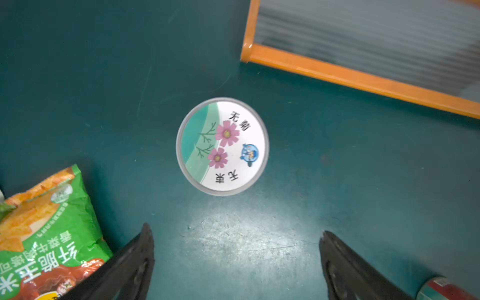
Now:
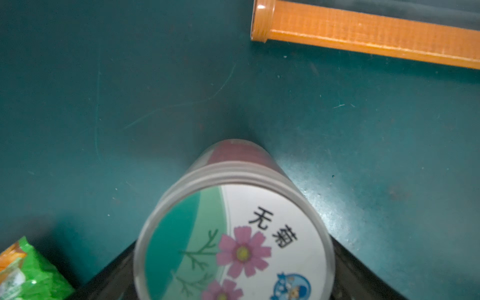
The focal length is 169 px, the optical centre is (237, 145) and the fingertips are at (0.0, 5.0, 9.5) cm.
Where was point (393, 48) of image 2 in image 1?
[310, 71]
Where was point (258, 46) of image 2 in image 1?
[243, 66]
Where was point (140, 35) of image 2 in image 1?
[177, 52]
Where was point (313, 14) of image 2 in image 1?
[271, 51]
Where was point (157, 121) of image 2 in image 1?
[179, 101]
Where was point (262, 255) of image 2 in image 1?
[235, 134]
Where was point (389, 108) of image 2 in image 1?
[317, 107]
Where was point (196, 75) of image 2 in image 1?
[207, 77]
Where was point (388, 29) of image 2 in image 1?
[307, 62]
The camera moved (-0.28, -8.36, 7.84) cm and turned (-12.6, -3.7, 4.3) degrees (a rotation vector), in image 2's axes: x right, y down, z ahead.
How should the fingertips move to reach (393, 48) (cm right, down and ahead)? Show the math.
Same point in image 1: (310, 71)
Lens distortion: small
Without the rotation = (310, 71) rotated by (12.6, 3.7, -4.3) degrees = (327, 10)
Parallax in x = 327 − 393 = -66 px
Pixels from centre = 327 − 237 = 90 px
Depth = (focal length × move right − pixels from centre × move ahead) / parallax = (169 × (-0.28) − 90 × 7.84) / (-66) = (-47.32 − 705.6) / (-66) = -752.92 / (-66) = 11.4 cm
Right of the camera ≈ 10.6 cm
Down from the camera ≈ -6.2 cm
Offset = (right, down, depth) − fingertips = (10.6, -6.2, 11.4) − (0.0, 5.0, 9.5) = (10.6, -11.2, 1.9) cm
Would closing now pinch that exact spot? no
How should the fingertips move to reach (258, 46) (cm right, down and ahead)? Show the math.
Same point in image 1: (243, 66)
Lens distortion: small, but non-square pixels can throw off triangulation
Depth ≈ 13.4 cm
Right of the camera ≈ 1.7 cm
Down from the camera ≈ -7.3 cm
Offset = (right, down, depth) − fingertips = (1.7, -7.3, 13.4) − (0.0, 5.0, 9.5) = (1.7, -12.3, 3.9) cm
Would closing now pinch that exact spot? no
